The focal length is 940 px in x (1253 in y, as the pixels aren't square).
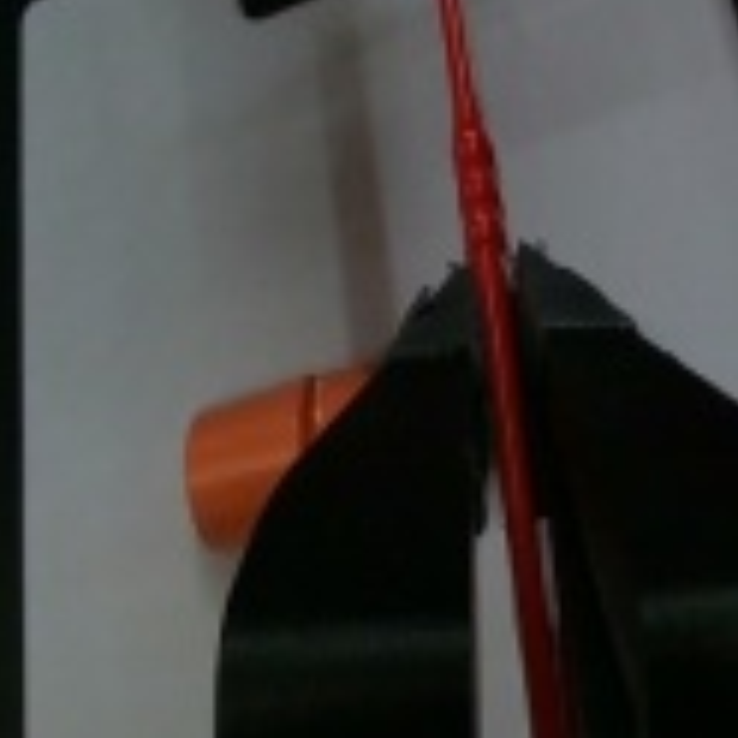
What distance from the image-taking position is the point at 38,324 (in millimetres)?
384

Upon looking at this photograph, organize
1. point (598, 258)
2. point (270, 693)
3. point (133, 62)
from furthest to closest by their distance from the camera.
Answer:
1. point (133, 62)
2. point (598, 258)
3. point (270, 693)

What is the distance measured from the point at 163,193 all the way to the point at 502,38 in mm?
143

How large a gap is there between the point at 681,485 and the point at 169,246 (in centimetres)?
31.1

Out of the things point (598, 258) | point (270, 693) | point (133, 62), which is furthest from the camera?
point (133, 62)

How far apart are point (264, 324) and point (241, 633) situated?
27.8 centimetres

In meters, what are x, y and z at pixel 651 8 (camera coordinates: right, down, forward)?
(0.106, -0.101, 0.335)

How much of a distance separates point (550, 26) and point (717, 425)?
0.903 ft

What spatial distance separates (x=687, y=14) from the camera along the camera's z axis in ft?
1.082

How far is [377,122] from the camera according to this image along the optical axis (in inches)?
14.15

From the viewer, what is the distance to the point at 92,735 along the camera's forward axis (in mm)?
334

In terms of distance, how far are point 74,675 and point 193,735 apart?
0.049m

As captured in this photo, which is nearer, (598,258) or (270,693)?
(270,693)

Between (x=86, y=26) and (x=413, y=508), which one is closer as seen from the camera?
(x=413, y=508)

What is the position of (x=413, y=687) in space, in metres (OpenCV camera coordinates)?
(0.004, 0.018, 0.074)

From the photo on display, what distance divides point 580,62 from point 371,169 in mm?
84

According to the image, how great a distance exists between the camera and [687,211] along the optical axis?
0.312 metres

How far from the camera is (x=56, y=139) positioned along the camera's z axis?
1.331 feet

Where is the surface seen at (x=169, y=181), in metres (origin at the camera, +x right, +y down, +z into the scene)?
(-0.080, -0.057, 0.382)

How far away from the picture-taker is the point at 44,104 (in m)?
0.413

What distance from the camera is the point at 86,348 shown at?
1.228ft

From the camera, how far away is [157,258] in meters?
0.374

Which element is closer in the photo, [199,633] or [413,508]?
[413,508]
